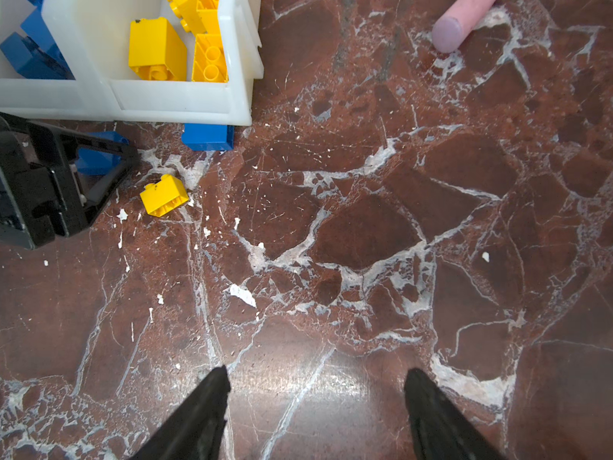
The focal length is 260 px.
Please identify whether the blue lego at 204,138 or the blue brick at 32,26 is closer to the gripper's fingertips.
=> blue lego
The blue brick at 32,26 is where the yellow brick at 158,50 has to end up. Which way does it move, left or right?
=> left
Relative to the yellow brick at 158,50, is the blue lego at 204,138 up or down in the image?
=> down
Is it true that advancing the gripper 47 cm would make its fingertips overshoot the yellow brick at 158,50? Answer yes or no.
=> yes
